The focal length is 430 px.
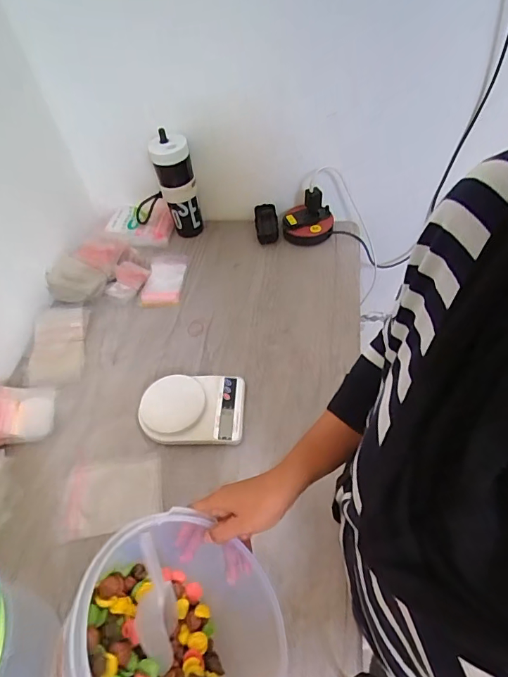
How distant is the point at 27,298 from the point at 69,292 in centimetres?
42.8

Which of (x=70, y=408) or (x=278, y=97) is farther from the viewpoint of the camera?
(x=278, y=97)

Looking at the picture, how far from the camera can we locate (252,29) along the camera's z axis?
2.435 ft

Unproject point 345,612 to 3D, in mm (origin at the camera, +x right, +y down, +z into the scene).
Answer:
(122, 363, 571)

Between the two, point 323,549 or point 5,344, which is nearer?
point 323,549

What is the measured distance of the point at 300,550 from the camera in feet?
2.02

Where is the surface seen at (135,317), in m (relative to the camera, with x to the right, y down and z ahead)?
(-0.255, -0.046, 0.926)

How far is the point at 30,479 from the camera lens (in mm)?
707

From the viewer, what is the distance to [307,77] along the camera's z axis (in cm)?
97.1

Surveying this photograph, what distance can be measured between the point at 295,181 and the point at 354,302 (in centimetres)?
52.3

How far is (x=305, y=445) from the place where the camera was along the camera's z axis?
1.614 ft

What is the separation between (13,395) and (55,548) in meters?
0.29

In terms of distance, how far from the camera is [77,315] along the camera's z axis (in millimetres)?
923

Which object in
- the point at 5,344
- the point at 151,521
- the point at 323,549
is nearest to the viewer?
the point at 151,521

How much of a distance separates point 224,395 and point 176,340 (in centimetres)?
18.5

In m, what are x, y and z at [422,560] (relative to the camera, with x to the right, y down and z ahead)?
(0.093, 0.122, 0.238)

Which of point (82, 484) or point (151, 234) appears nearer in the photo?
point (82, 484)

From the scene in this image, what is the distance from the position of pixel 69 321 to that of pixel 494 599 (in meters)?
0.89

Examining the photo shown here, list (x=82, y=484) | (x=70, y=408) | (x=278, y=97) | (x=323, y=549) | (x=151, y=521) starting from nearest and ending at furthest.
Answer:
(x=151, y=521)
(x=323, y=549)
(x=82, y=484)
(x=70, y=408)
(x=278, y=97)

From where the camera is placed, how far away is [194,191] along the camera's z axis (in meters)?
1.01

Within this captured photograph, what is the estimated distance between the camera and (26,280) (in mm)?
1250

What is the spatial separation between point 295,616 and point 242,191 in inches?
37.42

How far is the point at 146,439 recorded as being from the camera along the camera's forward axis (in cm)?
73.6
